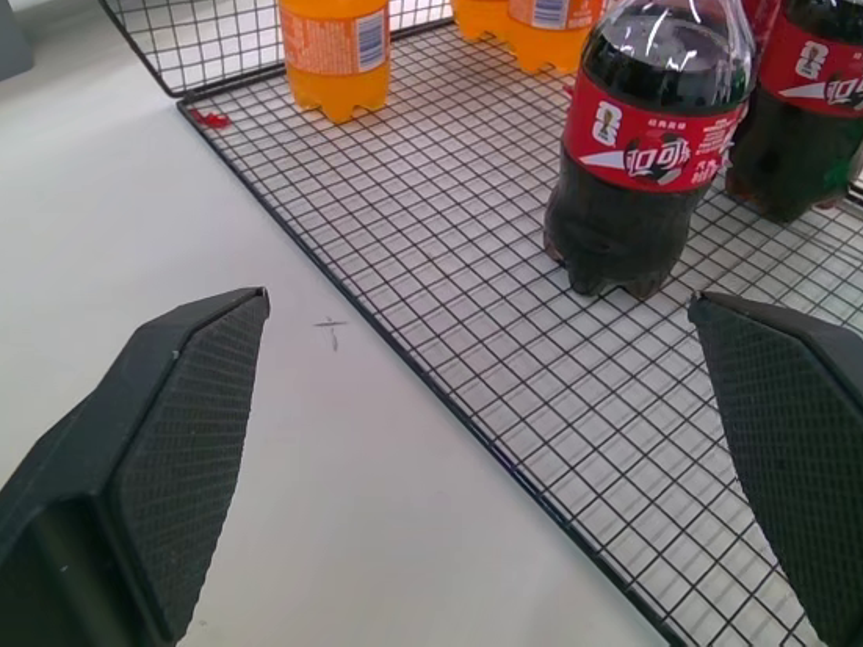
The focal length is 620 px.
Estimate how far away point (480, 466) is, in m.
0.220
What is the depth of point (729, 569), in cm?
19.8
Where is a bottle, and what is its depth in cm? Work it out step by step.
Location: (663, 86)
Endpoints: (580, 71), (741, 111)
Apparent size = sqrt((741 - 580)^2 + (111 - 71)^2) = 166 px
Real size: about 5.7 cm
Distance = focal length * real size / apparent size = 620 * 5.7 / 166 = 21.3 cm
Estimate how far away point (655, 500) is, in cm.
21.3
